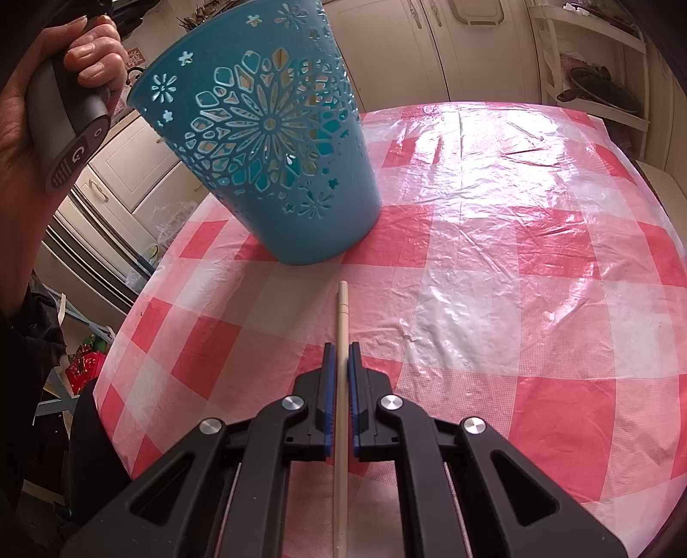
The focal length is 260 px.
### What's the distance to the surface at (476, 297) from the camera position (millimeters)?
roughly 118 mm

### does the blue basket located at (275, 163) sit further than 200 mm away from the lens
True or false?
false

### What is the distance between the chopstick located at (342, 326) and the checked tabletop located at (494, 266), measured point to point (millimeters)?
roughly 87 mm

